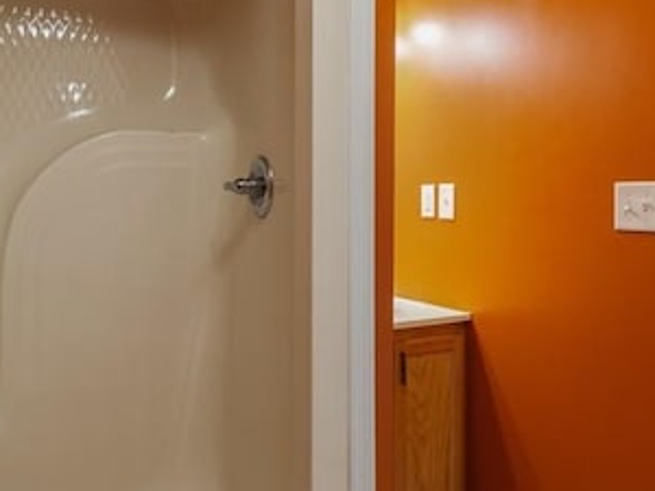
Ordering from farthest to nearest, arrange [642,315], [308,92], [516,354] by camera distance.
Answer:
[516,354], [642,315], [308,92]

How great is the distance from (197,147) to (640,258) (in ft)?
3.98

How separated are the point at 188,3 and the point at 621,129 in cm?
128

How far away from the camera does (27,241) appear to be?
1.56 metres

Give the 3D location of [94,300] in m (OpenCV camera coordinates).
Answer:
(-0.64, 0.14, 1.64)

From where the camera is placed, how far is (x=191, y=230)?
175cm

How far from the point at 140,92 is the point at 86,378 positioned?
83cm

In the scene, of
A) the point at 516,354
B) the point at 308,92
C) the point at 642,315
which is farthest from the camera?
the point at 516,354

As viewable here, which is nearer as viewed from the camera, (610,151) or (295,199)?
(295,199)

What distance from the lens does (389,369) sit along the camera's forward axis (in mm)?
1332

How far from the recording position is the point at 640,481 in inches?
61.7

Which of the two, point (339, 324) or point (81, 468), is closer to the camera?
point (339, 324)

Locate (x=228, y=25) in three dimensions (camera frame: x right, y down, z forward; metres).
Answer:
(-0.29, -0.65, 1.71)

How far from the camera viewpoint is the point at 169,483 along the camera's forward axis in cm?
174

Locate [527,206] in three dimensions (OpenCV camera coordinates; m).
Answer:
(0.58, -0.13, 1.82)

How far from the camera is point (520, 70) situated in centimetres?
180

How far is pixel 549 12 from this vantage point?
169cm

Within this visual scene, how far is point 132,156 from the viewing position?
168 centimetres

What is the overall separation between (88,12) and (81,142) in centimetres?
40

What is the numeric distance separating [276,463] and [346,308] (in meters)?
0.45

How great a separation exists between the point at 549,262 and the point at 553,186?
0.22 metres

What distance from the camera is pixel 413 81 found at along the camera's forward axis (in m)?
2.25

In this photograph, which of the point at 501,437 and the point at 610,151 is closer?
the point at 610,151
